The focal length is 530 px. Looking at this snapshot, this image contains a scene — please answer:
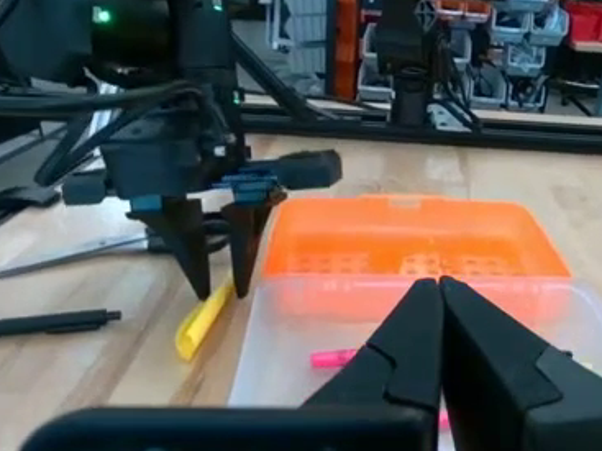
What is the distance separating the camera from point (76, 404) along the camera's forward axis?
314mm

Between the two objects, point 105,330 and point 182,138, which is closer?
point 182,138

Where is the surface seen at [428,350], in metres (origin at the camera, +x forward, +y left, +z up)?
(0.071, -0.018, -0.017)

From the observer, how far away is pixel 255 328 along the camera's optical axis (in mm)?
328

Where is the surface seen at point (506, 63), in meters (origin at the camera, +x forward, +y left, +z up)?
(2.067, -0.842, 0.670)

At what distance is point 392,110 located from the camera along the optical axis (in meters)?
0.689

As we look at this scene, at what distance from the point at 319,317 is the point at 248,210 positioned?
0.278 feet

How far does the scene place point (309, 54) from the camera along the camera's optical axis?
8.784 ft

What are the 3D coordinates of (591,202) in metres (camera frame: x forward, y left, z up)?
(0.521, -0.306, 0.024)

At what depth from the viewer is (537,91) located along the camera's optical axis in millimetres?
2097

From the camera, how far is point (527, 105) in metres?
2.127

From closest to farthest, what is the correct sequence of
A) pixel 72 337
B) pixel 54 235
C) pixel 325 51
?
pixel 72 337 → pixel 54 235 → pixel 325 51

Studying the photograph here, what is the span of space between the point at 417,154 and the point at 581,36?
1809mm

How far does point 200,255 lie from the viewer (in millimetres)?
387

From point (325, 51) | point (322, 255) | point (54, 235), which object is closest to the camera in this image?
point (322, 255)

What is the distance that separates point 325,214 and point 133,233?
16.4cm

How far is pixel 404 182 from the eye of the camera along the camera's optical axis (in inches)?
22.43

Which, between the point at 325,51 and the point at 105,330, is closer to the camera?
the point at 105,330

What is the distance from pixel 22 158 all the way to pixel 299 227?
285.7 cm

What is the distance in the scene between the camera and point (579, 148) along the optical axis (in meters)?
0.648

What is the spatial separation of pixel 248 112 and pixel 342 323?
0.451 meters

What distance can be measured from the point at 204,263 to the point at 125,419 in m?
0.357

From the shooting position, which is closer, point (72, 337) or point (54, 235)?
point (72, 337)
